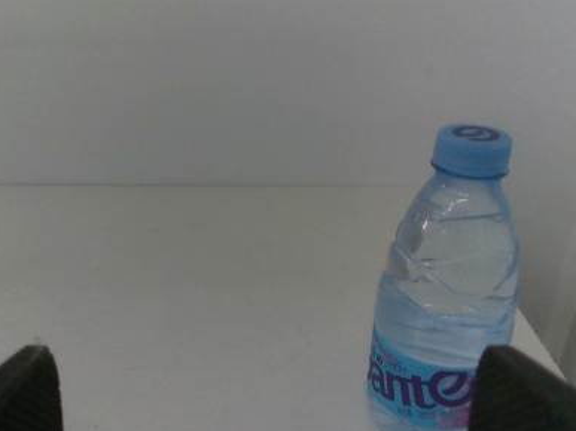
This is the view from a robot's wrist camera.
Depth check: which is nearer the camera, pixel (414, 113) or pixel (69, 260)? Answer in a sentence. -> Between pixel (69, 260) and pixel (414, 113), the nearer to the camera turns out to be pixel (69, 260).
Need depth of pixel (244, 242) from the camera. Tell me briefly. -> The photo places pixel (244, 242) at a depth of 537 millimetres.
Can you tell how far pixel (30, 54) is from the camera? Answer in a sentence. -> The distance between the camera and pixel (30, 54) comes out to 576 millimetres.
Does pixel (262, 55) appear closer to the camera than pixel (173, 286) in this picture? Write 1 for yes and 0 for no. -> 0
distance from pixel (375, 180) to pixel (173, 286)? Answer in a sentence. -> Taking depth into account, pixel (375, 180) and pixel (173, 286) are 256 millimetres apart.
If I'm looking through this camera, how far away is pixel (375, 180)? Tell me briefly. -> The photo places pixel (375, 180) at a depth of 651 millimetres.
